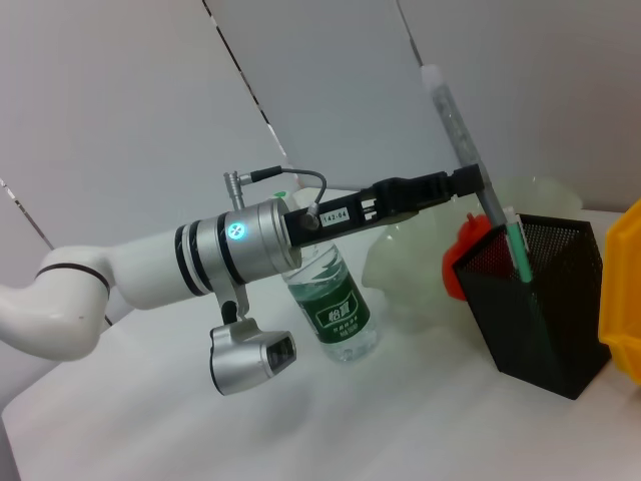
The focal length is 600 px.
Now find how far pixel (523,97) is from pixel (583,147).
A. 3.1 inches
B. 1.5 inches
A
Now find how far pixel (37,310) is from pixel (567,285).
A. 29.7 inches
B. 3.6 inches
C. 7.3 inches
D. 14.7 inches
D
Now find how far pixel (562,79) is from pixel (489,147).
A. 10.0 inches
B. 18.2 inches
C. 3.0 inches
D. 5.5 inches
D
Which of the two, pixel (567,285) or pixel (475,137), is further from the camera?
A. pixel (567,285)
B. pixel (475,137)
B
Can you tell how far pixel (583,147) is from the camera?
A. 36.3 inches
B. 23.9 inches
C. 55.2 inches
B
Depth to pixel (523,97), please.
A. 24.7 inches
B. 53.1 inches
A
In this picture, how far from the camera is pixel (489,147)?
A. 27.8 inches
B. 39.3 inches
A
